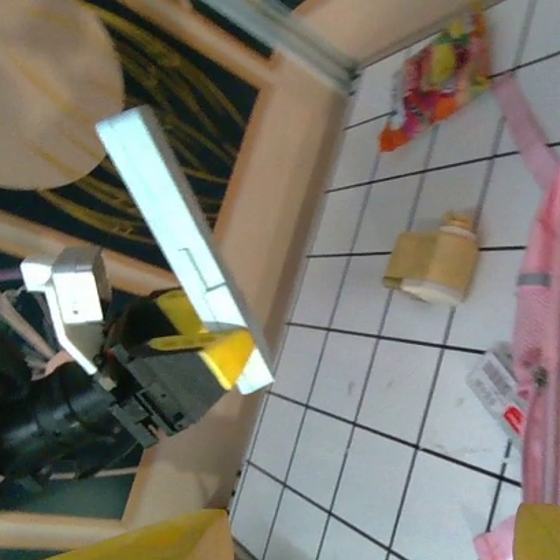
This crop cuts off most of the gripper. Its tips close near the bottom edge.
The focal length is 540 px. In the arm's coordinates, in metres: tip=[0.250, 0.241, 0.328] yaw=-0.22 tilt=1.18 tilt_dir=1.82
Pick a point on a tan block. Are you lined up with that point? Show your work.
Tan block: at (433, 264)
Where the gripper would land, going straight down: right of the picture
Gap right in the picture ≈ -0.186 m
Gap up in the picture ≈ 0.285 m
Picture right, in the arm's axes = (cos(yaw), sin(yaw)) = (cos(-0.22), sin(-0.22)) = (0.976, -0.218)
Picture up, in the arm's axes = (-sin(yaw), cos(yaw)) = (0.218, 0.976)
Move = gap right * picture right + gap up * picture up = -0.186 * (0.976, -0.218) + 0.285 * (0.218, 0.976) = (-0.119, 0.319) m
New position = tip + move = (0.250, 0.241) + (-0.119, 0.319) = (0.131, 0.560) m
Length of the move = sqrt((-0.119)^2 + 0.319^2) = 0.340 m
Lined up (within 0.02 m)? 0.340 >= 0.02, so no
